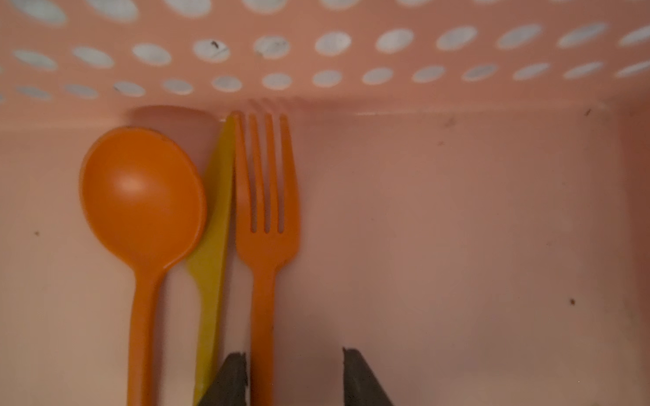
> The point at (246,311) — depth? Use metres.
0.098
> Is the distance from the camera to the point at (621,114) greater than the distance to the orange spoon near (141,198)?
Yes
> The yellowish knife near (214,216) — depth? Use metres.
0.094
> distance camera the orange fork near (267,249)
Use metres.
0.097
> Is it more than 0.14 m from the camera to the point at (440,57)?
No
